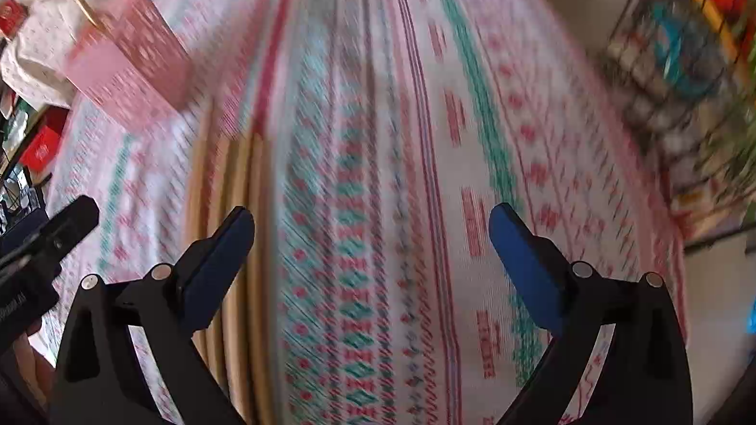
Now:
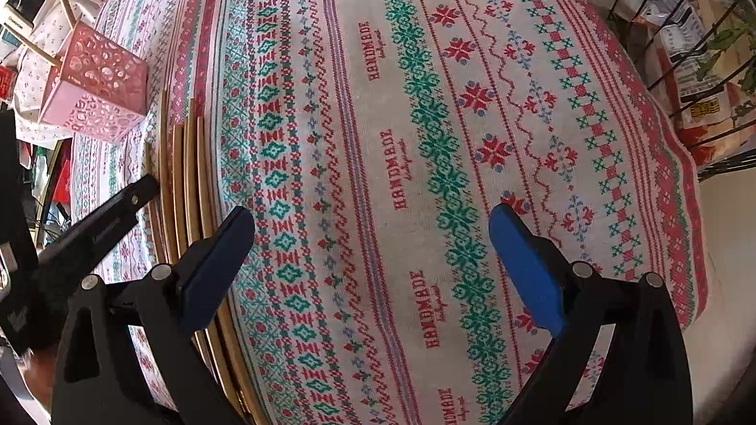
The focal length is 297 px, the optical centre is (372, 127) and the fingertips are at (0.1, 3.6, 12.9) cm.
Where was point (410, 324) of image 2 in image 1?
[472, 357]
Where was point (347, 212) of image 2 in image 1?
[426, 257]
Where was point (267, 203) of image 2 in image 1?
[337, 239]
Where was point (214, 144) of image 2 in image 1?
[276, 169]
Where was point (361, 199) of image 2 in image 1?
[439, 247]
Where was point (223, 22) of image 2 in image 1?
[296, 48]
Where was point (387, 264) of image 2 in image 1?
[457, 305]
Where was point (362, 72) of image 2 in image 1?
[446, 136]
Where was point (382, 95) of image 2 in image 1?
[463, 160]
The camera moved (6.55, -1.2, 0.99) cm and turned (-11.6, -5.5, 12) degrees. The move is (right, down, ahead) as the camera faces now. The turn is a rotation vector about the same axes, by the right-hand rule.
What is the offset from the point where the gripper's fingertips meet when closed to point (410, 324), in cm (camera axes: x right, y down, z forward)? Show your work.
In image 1: (472, 357)
Lens distortion: too large to triangulate
Depth ≈ 11.6 cm
Right of the camera ≈ 1.8 cm
Down from the camera ≈ 9.2 cm
From the fingertips = (right, down, depth) − fingertips = (1.8, 9.2, 11.6) − (0.1, 3.6, 12.9) = (1.7, 5.6, -1.3) cm
Between the fingers? no
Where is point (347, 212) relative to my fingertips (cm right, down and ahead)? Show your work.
In image 1: (426, 257)
Lens distortion: small
Without the rotation = (426, 257) rotated by (11.6, 5.5, -12) degrees = (471, 177)
Disparity in x = 471 − 347 = 124 px
Pixels from centre = 471 − 372 = 99 px
Depth = (focal length × move right − pixels from centre × move ahead) / disparity = (297 × 6.55 − 99 × 0.99) / 124 = (1945.35 − 98.01) / 124 = 1847.34 / 124 = 14.9 cm
Right of the camera = (x − centre x) × depth / focal length = (347 − 372) × 14.9 / 297 = -1.3 cm
Down from the camera = (y − centre y) × depth / focal length = (212 − 127) × 14.9 / 297 = 4.3 cm
From the fingertips = (right, down, depth) − fingertips = (-1.3, 4.3, 14.9) − (0.1, 3.6, 12.9) = (-1.4, 0.7, 2.0) cm
Between the fingers? no
